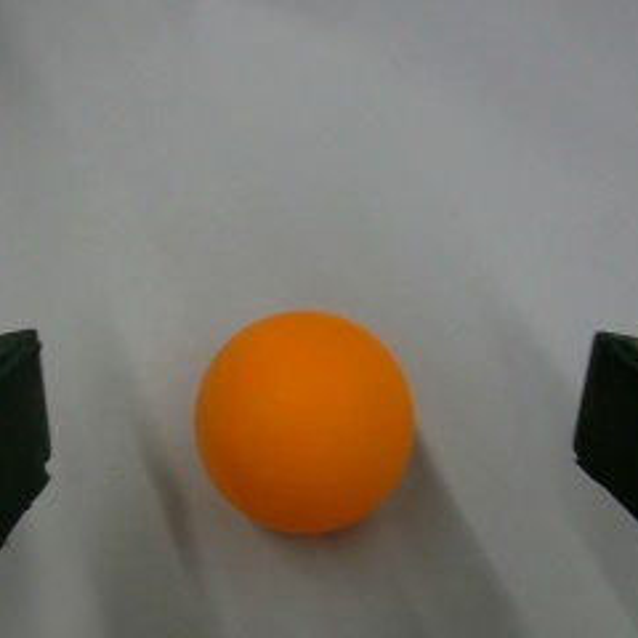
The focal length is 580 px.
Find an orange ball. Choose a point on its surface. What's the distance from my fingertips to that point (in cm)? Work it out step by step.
Where the fingertips would meet: at (307, 362), depth ≈ 11.2 cm
Orange ball: at (304, 397), depth ≈ 9.1 cm
Forward = object depth - fingertip depth = 9.1 - 11.2 = -2.1 cm
Right of the fingertips ≈ -0.2 cm
Down from the fingertips ≈ 0.4 cm
Straight-line distance = √(forward² + right² + down²) = √((-2.1)² + (-0.2)² + 0.4²) = 2.1 cm
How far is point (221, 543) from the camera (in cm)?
11.4
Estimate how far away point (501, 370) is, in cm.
13.3
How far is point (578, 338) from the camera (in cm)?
13.8
